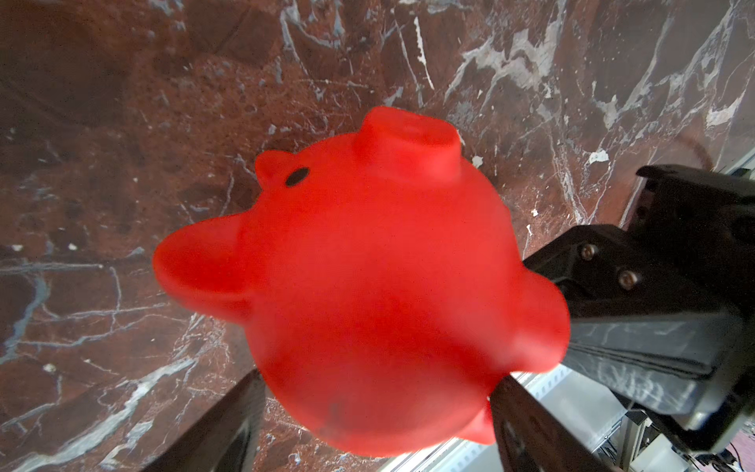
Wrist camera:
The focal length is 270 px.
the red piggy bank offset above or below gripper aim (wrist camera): up: 4.4 centimeters
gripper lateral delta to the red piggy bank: right: 0.2 centimeters
